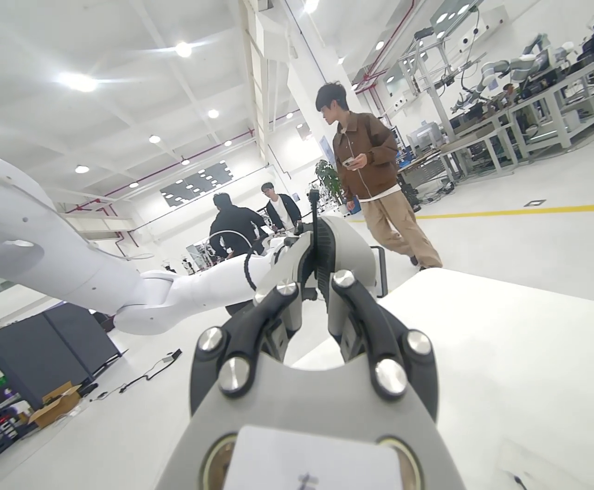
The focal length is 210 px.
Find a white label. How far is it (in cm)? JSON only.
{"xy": [269, 458], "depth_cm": 4.4}
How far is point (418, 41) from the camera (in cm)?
319.4
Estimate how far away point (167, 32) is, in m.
3.128
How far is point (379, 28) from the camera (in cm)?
492.1
